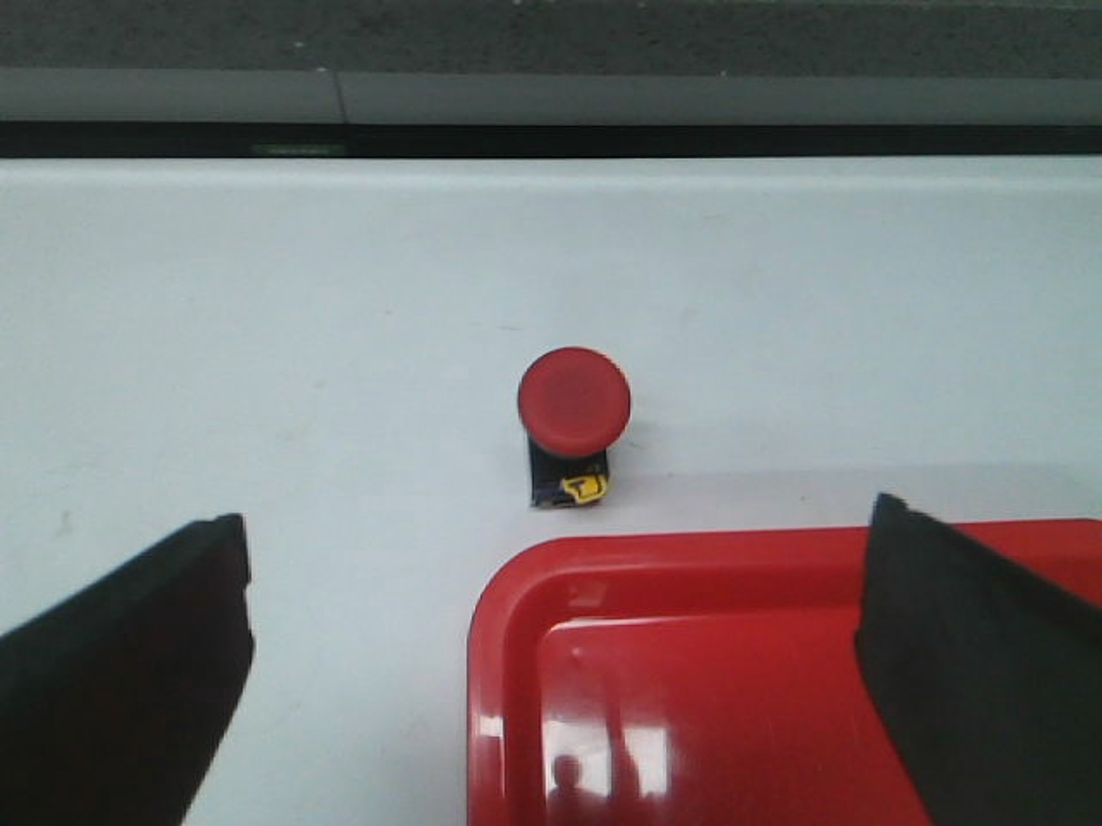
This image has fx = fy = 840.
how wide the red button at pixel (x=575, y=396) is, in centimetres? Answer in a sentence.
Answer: My estimate is 3.7 centimeters.
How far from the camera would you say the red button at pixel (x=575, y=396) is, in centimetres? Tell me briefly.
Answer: Maybe 28.3 centimeters.
